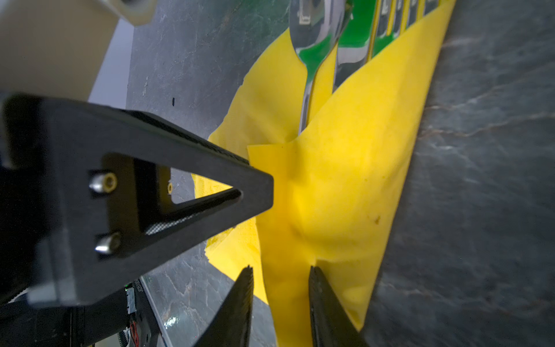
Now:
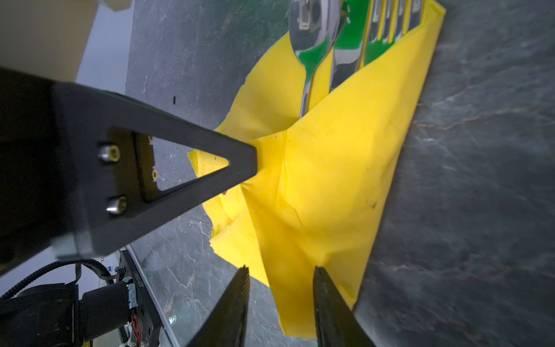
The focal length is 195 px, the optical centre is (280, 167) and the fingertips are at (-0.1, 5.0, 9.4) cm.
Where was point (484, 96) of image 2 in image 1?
[515, 97]
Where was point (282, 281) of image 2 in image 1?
[282, 297]
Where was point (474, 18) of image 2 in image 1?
[501, 7]
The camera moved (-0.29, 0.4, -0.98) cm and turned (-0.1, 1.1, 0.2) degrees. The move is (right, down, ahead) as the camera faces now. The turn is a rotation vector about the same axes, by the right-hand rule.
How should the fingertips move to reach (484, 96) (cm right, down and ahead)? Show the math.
In image 1: (515, 97)
Lens distortion: small
Without the rotation = (515, 97) rotated by (0.1, -1.1, -0.2) degrees = (506, 97)
Disparity in x = 506 − 484 = 22 px
Pixels from centre = 506 − 280 = 226 px
Depth = (focal length × move right − pixels from centre × move ahead) ÷ disparity = (195 × (-0.29) − 226 × (-0.98)) ÷ 22 = (-56.55 − (-221.48)) ÷ 22 = 164.93 ÷ 22 = 7.5 cm
Right of the camera ≈ 7.9 cm
Down from the camera ≈ -2.5 cm
From the fingertips = (right, down, depth) − fingertips = (7.9, -2.5, 7.5) − (-0.1, 5.0, 9.4) = (8.0, -7.5, -1.9) cm
Would closing now pinch that exact spot? no
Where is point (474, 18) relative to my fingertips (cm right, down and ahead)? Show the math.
In image 1: (501, 7)
Lens distortion: small
Without the rotation = (501, 7) rotated by (0.1, -1.1, -0.2) degrees = (492, 9)
Disparity in x = 492 − 474 = 18 px
Pixels from centre = 492 − 280 = 212 px
Depth = (focal length × move right − pixels from centre × move ahead) ÷ disparity = (195 × (-0.29) − 212 × (-0.98)) ÷ 18 = (-56.55 − (-207.76)) ÷ 18 = 151.21 ÷ 18 = 8.4 cm
Right of the camera ≈ 8.4 cm
Down from the camera ≈ -6.0 cm
From the fingertips = (right, down, depth) − fingertips = (8.4, -6.0, 8.4) − (-0.1, 5.0, 9.4) = (8.5, -11.0, -1.0) cm
Would closing now pinch that exact spot? no
